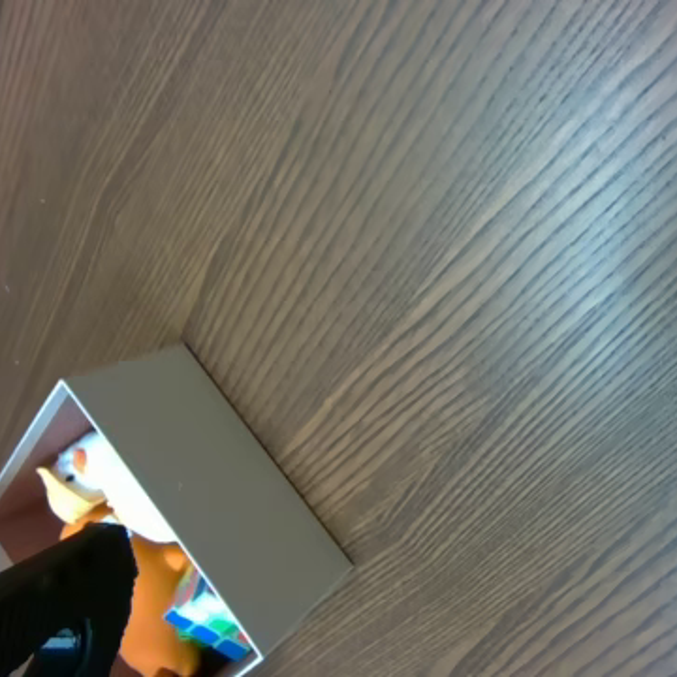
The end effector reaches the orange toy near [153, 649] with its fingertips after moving 17.8 cm left, 29.3 cm down and 21.2 cm forward.
